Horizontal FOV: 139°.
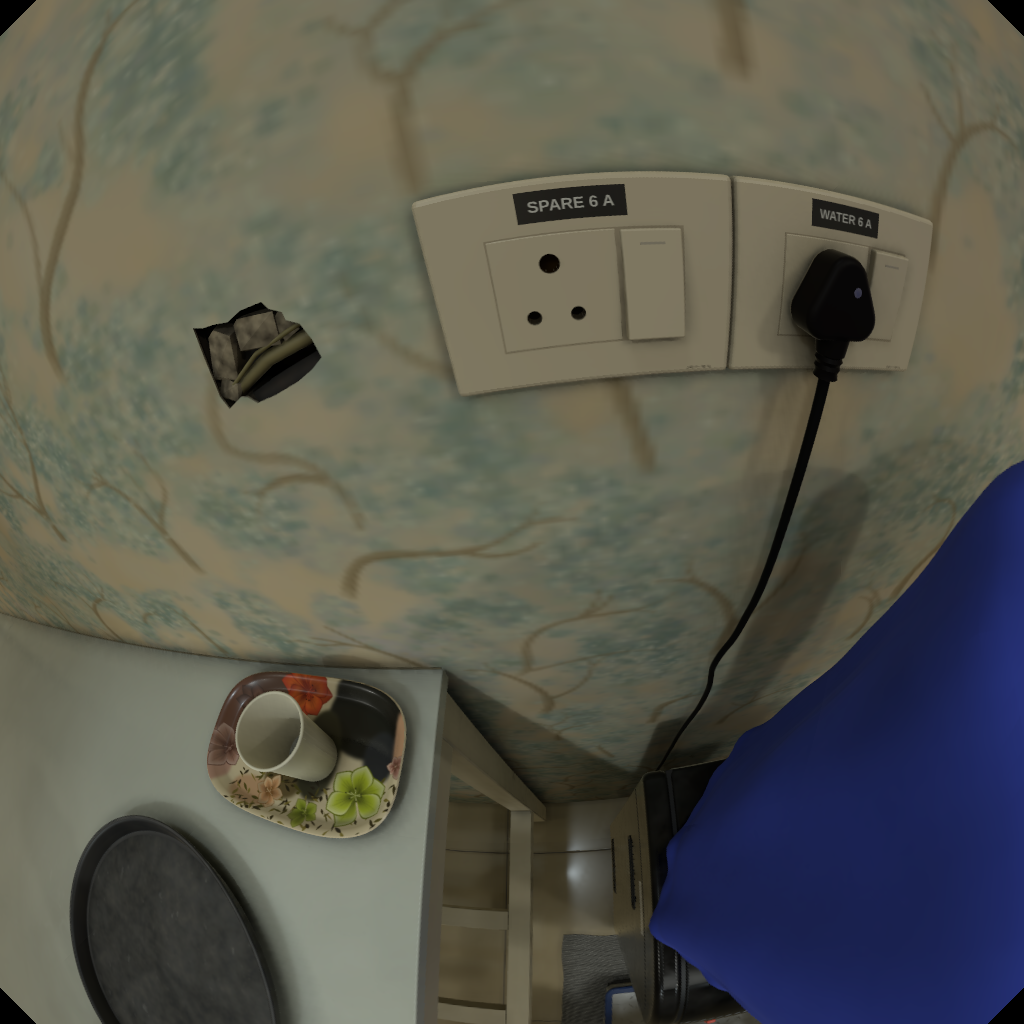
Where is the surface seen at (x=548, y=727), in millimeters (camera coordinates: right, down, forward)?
(49, 288, 511)

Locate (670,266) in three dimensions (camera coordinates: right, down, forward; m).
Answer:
(0.061, -0.094, 0.135)

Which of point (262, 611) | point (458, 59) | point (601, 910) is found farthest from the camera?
point (601, 910)

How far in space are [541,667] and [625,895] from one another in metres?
0.592

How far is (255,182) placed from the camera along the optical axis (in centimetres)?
11.4

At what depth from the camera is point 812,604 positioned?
1.033ft

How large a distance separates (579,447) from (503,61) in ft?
0.591

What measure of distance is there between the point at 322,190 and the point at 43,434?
12.94 inches

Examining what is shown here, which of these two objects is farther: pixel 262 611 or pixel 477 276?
pixel 262 611

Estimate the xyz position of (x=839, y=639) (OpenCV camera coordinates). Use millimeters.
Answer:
(383, 149, 372)

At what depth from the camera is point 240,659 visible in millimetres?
415

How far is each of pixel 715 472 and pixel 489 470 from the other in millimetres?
126

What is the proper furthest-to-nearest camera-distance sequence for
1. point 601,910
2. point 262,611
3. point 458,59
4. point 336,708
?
1. point 601,910
2. point 336,708
3. point 262,611
4. point 458,59

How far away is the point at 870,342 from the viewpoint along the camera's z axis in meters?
0.144

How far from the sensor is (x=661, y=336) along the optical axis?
0.154m

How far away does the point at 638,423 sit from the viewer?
19.8cm

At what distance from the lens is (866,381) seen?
167mm

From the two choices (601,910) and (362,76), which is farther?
(601,910)

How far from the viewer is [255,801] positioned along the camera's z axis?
11.11 inches

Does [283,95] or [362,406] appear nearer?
[283,95]

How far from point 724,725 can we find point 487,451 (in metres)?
0.618

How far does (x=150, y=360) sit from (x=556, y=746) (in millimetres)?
673

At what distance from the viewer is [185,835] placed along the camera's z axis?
0.250 metres
